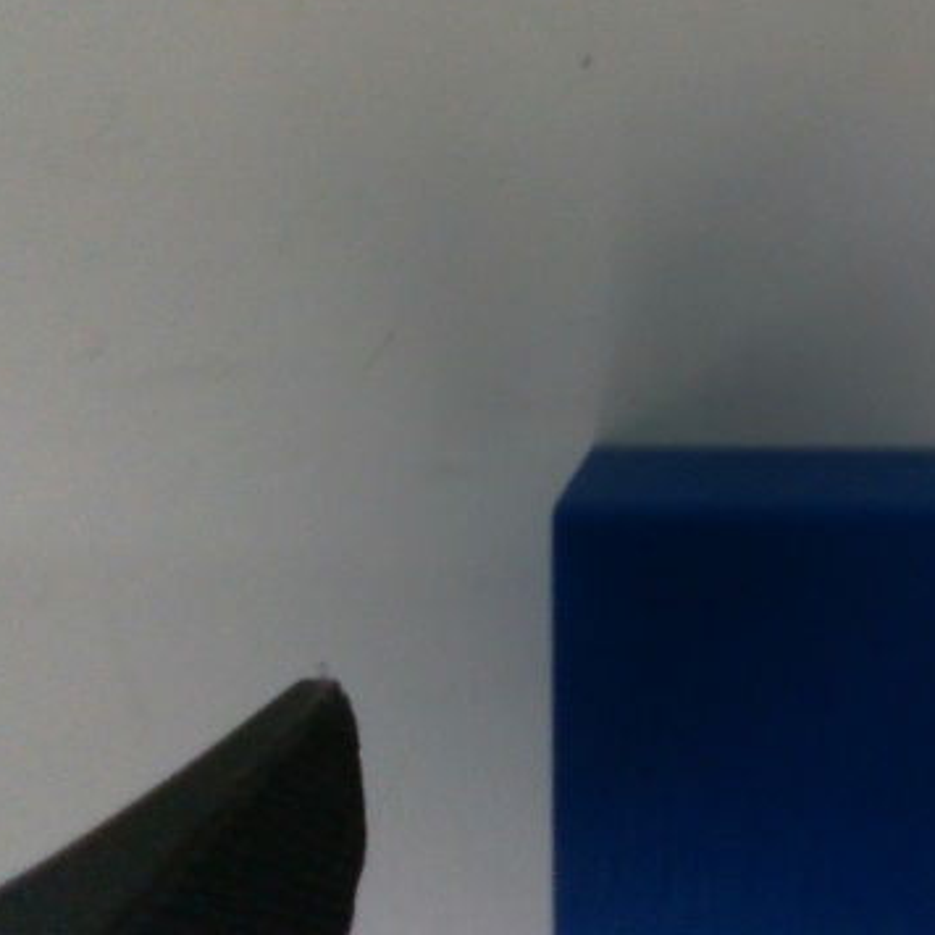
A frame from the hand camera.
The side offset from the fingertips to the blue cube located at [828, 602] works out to 0.010 metres to the right.
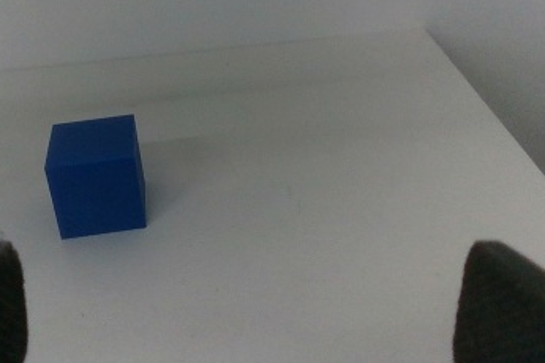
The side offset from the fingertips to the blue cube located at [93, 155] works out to 0.067 metres to the left.
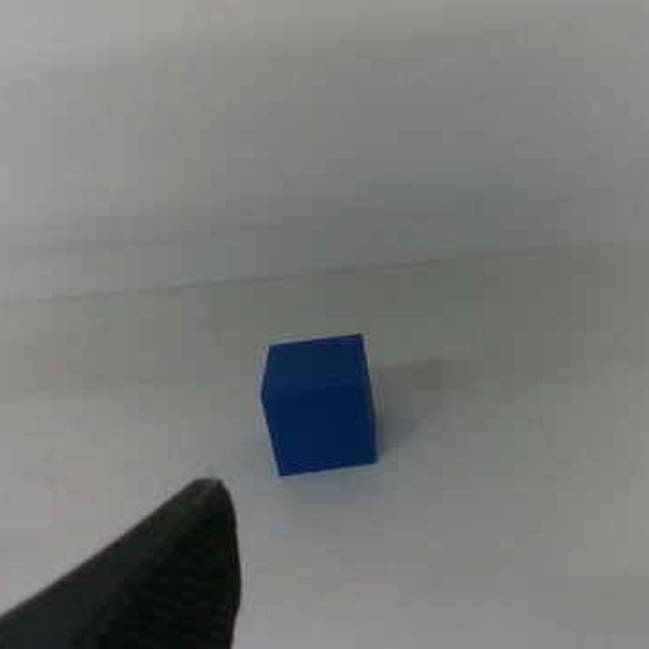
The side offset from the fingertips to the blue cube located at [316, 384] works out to 0.067 metres to the left.
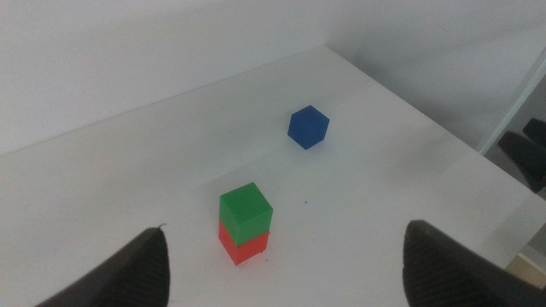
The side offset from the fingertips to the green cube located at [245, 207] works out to 0.038 metres to the left.
